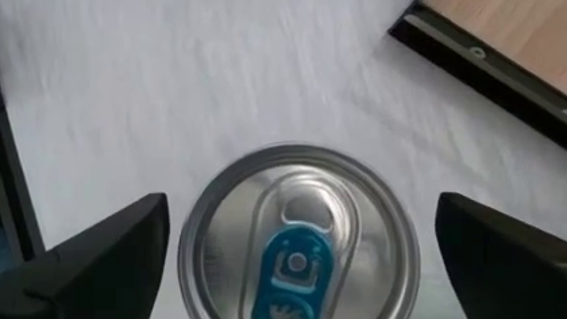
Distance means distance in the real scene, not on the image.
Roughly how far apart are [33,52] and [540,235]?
25.0 centimetres

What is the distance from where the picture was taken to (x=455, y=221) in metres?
0.10

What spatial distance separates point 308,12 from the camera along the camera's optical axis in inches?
9.12

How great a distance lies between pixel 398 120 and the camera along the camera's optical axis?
0.23m

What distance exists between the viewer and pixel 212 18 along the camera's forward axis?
23.2 centimetres

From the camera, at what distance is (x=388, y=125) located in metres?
0.23

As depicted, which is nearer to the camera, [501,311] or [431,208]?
[501,311]

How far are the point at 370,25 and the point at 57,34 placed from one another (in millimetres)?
171

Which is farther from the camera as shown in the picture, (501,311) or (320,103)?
(320,103)

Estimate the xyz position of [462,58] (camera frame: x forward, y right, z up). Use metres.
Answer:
(0.205, 0.083, 0.047)

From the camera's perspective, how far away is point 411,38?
216 mm

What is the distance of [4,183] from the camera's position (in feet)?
0.78

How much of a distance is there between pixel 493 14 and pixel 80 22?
0.21 meters

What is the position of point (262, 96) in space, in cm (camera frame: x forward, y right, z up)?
(23.2, -1.1, 3.3)

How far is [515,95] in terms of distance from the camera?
210mm

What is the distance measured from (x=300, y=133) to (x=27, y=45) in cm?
15.8

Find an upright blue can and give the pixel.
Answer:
[296,262]
